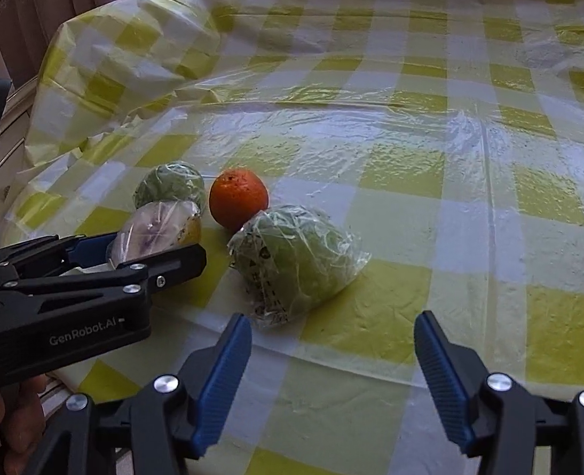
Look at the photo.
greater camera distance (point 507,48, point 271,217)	point 507,48
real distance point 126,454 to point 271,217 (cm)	14.6
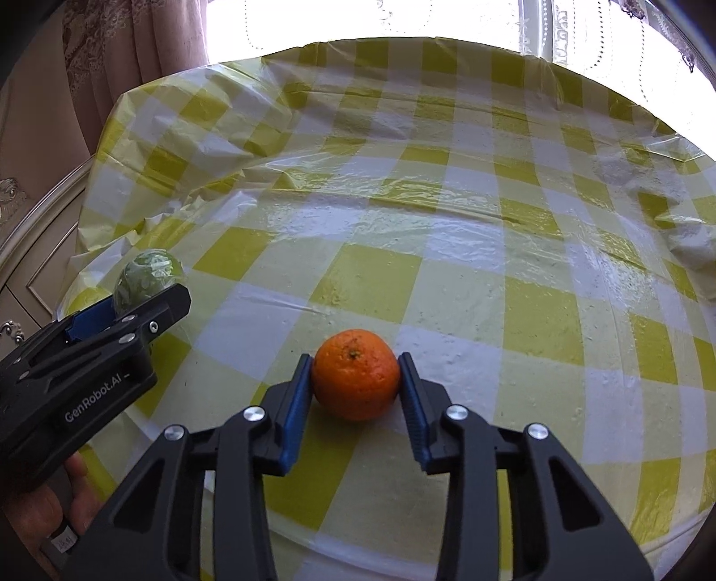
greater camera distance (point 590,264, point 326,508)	point 590,264
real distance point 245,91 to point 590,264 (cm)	48.7
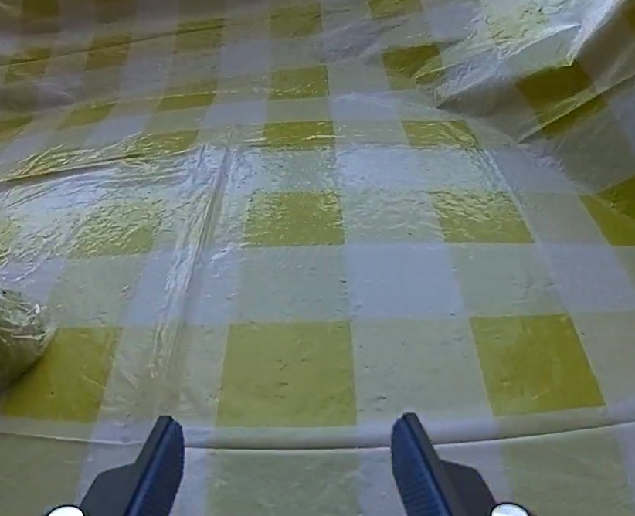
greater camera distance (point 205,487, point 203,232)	point 203,232
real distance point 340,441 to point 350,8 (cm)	48.0
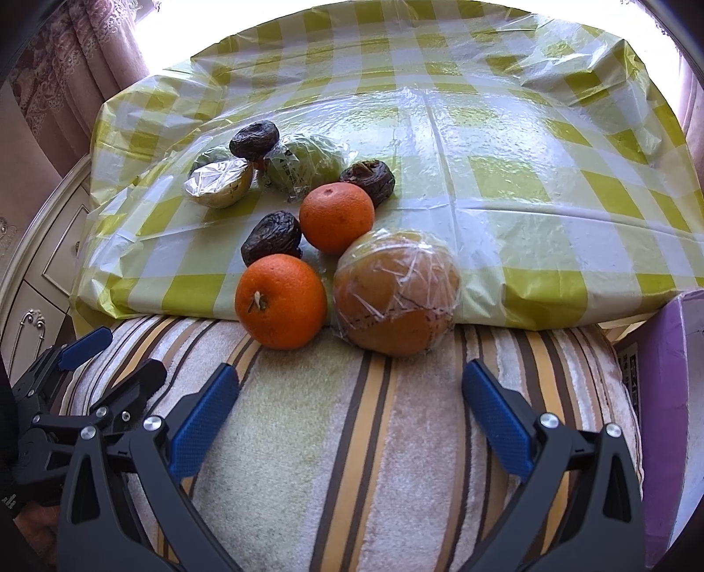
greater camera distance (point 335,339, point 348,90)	point 348,90
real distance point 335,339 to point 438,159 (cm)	15.7
